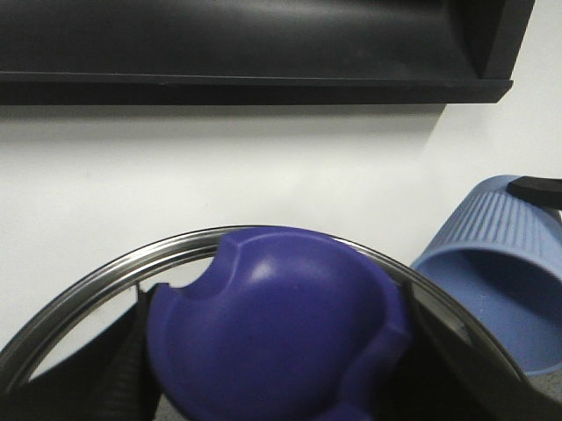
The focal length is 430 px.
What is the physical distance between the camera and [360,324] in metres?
0.105

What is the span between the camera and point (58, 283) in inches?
15.46

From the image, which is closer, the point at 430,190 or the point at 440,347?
the point at 440,347

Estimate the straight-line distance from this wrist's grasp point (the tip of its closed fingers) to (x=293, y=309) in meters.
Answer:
0.008

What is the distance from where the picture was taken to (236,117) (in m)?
0.398

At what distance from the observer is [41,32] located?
28.5cm

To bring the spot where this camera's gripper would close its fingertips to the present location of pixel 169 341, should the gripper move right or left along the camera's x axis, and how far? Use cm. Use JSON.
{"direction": "left", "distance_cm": 2.3}

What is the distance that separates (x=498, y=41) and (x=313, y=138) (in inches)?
7.17

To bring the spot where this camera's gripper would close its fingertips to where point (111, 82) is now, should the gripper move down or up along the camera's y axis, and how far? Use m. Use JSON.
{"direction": "up", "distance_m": 0.107}

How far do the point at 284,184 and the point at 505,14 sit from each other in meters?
0.245

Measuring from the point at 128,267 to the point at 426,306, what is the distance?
10.8cm

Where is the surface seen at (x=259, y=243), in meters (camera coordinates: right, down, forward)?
(-0.006, 0.014, 0.116)

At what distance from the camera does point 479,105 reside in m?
0.481

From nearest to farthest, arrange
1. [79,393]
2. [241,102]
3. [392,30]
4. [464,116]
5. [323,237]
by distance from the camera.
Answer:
[79,393], [323,237], [241,102], [392,30], [464,116]

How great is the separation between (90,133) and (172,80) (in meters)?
0.103

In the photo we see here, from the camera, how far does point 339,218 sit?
474mm

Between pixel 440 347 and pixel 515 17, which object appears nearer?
pixel 440 347

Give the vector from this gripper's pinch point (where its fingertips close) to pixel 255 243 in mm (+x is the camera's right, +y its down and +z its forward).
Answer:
(-6, -20, -1)

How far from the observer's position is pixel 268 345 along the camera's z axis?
0.104 meters

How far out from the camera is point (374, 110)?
0.442m

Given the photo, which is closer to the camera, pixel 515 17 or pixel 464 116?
pixel 515 17

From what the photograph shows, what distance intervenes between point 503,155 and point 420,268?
357 millimetres

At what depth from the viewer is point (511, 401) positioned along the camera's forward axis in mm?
68

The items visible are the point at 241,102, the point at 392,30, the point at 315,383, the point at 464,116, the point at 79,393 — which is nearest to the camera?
the point at 79,393

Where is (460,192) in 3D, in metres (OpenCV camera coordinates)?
(0.214, -0.001, 0.521)

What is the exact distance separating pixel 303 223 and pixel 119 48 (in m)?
0.247

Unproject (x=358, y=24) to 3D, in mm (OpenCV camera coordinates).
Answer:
(66, -145, 373)
